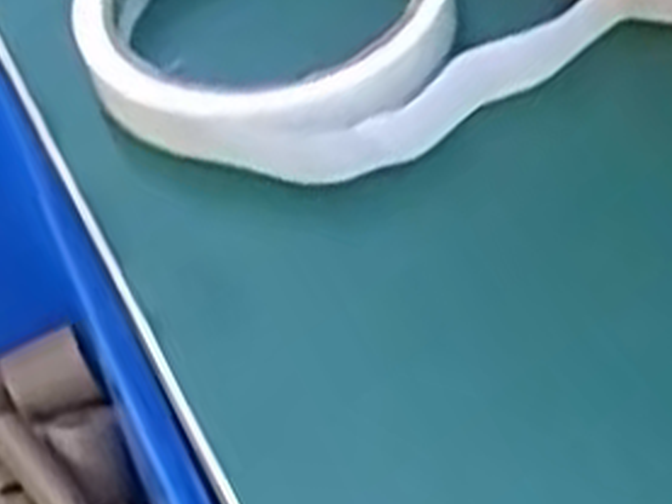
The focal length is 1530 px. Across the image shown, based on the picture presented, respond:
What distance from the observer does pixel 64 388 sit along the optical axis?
40.58 inches

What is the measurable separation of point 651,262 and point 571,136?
3.6 cm

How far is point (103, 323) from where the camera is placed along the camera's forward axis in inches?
34.97

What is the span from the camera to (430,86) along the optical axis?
34.9 centimetres

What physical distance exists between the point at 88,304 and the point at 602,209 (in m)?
0.570

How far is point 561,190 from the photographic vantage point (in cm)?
34.9

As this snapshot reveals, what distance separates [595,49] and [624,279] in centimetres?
5.8

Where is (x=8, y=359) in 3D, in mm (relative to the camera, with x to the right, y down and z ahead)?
(-223, 74, 1053)

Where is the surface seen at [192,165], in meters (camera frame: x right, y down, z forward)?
(-0.033, -0.020, 0.355)

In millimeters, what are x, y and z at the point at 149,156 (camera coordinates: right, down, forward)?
(-43, -22, 361)

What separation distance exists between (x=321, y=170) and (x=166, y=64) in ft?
0.204

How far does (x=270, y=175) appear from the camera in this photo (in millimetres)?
345

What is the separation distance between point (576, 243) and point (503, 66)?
4.5 centimetres

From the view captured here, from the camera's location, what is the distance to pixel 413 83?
348 mm

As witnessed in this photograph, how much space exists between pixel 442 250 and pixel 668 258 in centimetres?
5.1

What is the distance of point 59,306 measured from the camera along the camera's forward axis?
1.058 m

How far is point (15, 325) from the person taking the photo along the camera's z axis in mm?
1057

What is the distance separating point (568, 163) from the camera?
0.351 metres
